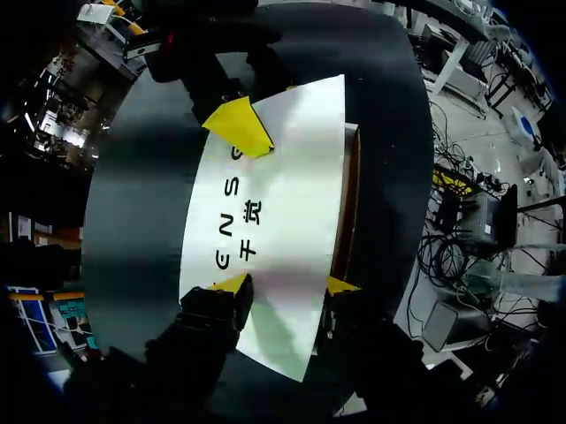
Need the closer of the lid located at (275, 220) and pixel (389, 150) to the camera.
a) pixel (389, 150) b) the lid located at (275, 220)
b)
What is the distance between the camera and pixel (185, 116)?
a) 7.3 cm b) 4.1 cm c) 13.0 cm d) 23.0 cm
d)
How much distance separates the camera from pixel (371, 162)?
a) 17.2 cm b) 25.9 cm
a)
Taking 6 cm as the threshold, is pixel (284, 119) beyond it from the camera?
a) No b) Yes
b)
